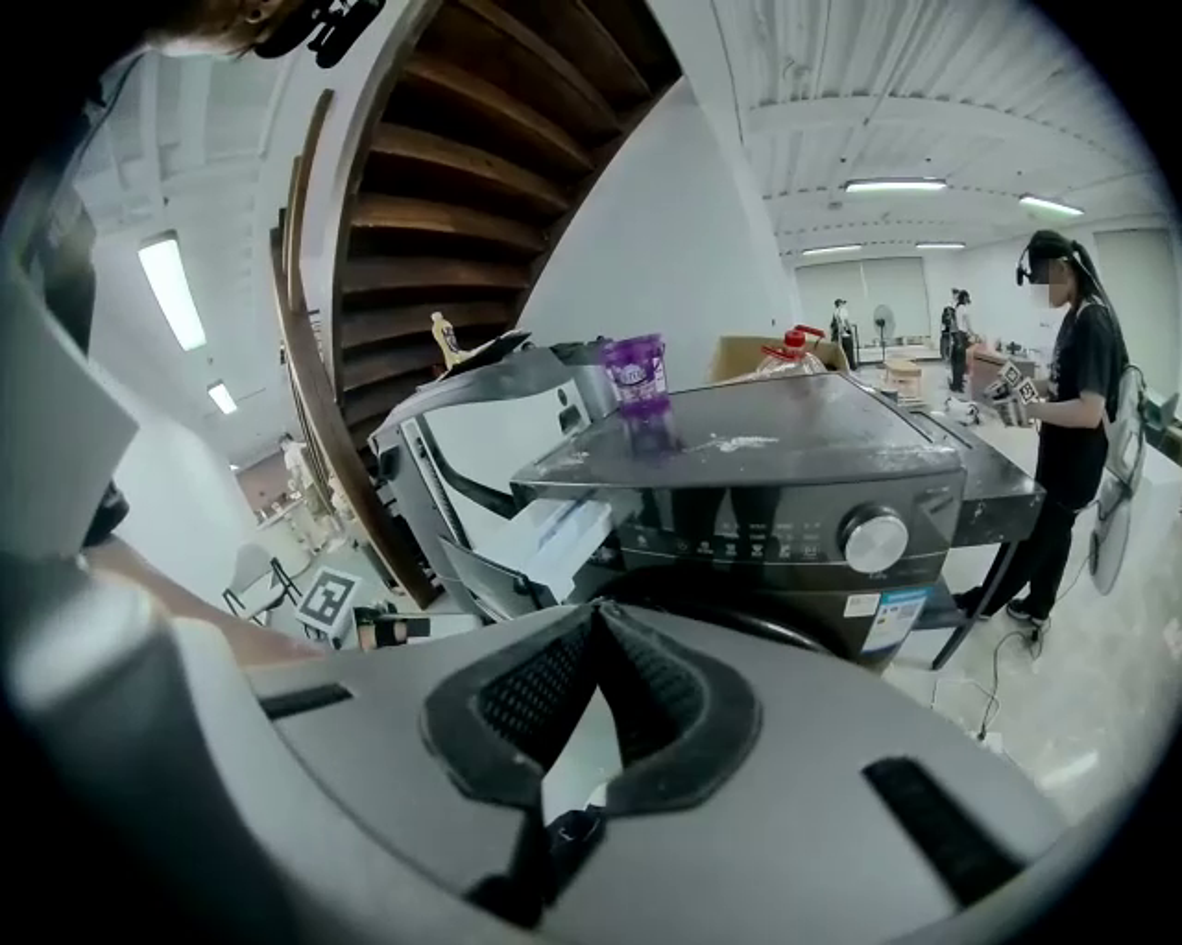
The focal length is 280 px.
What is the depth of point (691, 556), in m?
0.309
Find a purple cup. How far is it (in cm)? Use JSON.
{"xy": [634, 362], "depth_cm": 63.9}
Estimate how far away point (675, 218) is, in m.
1.190
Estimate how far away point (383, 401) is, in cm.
145.3
